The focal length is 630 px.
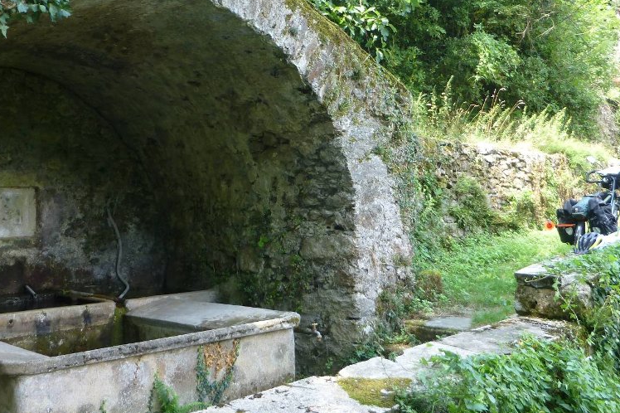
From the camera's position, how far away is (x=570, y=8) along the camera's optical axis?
40.1 ft

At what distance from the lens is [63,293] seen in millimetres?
6175

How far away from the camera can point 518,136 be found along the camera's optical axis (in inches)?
401

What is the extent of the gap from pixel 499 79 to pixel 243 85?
7101mm

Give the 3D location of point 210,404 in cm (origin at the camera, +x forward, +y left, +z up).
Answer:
(439, 68, -135)

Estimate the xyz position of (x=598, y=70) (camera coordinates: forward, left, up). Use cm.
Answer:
(1349, -632, 297)

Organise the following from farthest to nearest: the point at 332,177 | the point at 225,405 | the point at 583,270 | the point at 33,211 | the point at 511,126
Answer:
the point at 511,126
the point at 33,211
the point at 332,177
the point at 583,270
the point at 225,405

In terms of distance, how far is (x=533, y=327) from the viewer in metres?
4.07

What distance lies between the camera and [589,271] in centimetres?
446

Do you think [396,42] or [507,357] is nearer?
[507,357]

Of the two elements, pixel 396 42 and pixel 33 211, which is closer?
pixel 33 211

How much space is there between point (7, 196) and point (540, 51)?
33.0 ft

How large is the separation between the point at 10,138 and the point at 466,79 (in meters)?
7.52

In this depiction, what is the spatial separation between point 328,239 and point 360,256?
1.03 feet

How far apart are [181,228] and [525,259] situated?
390 cm

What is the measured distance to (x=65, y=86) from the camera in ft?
21.3

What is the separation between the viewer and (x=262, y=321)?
4820 millimetres

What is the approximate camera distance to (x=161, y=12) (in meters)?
4.57

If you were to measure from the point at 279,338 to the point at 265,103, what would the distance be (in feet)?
6.34

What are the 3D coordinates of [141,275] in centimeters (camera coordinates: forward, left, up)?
(707, 188, -76)

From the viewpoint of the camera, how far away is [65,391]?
372cm

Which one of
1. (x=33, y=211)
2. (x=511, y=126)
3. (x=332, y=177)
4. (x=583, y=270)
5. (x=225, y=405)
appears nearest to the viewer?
(x=225, y=405)

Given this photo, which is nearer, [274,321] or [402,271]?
[274,321]
